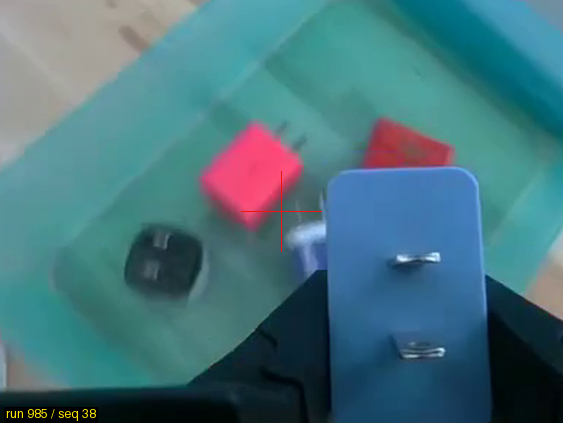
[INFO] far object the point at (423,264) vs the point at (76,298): point at (76,298)
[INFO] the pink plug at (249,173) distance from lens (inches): 8.7
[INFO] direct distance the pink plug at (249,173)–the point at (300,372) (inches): 6.5
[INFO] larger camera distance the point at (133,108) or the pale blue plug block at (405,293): point at (133,108)
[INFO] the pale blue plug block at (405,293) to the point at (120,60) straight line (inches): 9.6
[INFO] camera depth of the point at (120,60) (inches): 10.8
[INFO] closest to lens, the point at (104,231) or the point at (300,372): point at (300,372)
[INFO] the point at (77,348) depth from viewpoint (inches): 9.3
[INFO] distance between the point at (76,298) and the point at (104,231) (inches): 1.3
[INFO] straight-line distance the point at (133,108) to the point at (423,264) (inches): 8.8
